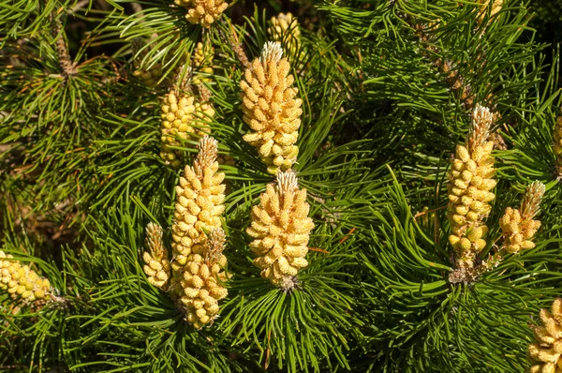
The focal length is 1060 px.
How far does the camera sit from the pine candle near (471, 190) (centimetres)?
47 centimetres

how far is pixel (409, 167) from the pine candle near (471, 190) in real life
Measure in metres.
0.13 metres

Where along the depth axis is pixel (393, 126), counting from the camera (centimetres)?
61 centimetres

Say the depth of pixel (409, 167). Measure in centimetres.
60 centimetres

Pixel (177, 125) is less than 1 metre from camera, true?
yes

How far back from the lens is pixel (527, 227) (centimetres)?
47 centimetres

